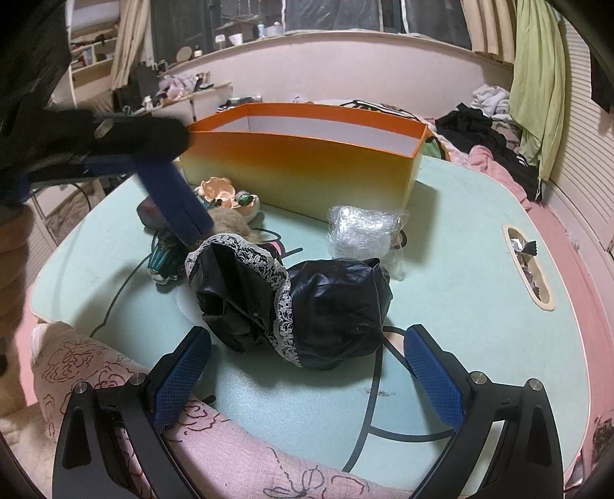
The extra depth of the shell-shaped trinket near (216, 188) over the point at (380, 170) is 5.5 cm.
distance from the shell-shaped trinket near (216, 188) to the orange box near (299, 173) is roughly 7.7 cm
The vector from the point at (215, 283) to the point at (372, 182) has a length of 10.9 cm.
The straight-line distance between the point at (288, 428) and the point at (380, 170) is 14.5 cm.
